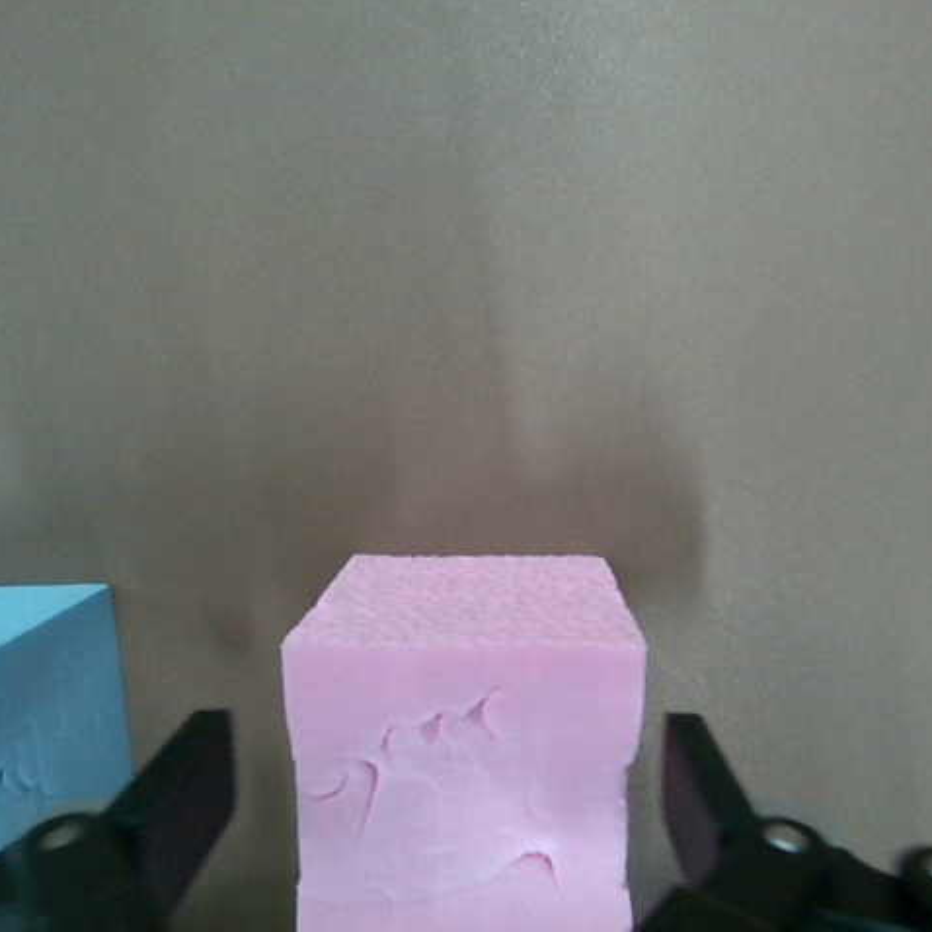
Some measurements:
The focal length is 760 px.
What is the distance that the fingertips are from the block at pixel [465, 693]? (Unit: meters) 0.052 m
